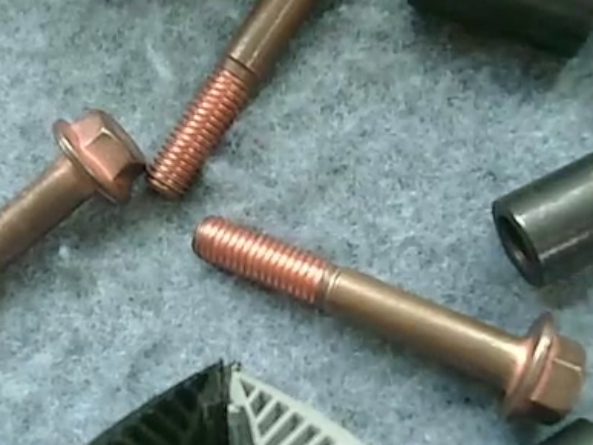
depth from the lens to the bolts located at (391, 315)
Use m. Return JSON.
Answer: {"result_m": 0.128}
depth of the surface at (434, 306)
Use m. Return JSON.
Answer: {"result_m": 0.128}
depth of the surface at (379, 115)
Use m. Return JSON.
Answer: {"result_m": 0.145}
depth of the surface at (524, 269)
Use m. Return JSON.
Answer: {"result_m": 0.134}
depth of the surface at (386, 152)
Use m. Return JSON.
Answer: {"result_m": 0.144}
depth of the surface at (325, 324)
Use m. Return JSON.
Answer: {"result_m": 0.139}
